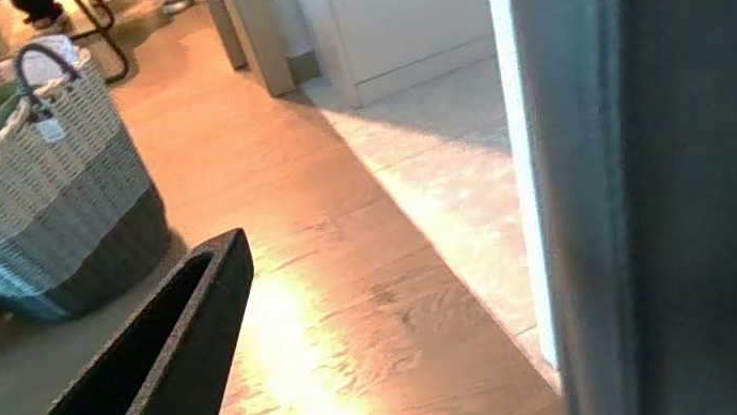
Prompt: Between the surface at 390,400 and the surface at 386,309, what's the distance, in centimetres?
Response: Roughly 19.5 cm.

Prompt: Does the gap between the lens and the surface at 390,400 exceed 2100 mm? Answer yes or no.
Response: no

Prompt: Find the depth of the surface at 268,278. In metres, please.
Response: The surface at 268,278 sits about 1.297 m away.

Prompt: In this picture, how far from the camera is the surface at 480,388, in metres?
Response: Close to 0.955 m.

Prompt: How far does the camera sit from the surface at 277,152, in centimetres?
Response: I'd estimate 167.7 cm.

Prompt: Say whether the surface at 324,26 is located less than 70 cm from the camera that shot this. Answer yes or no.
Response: no

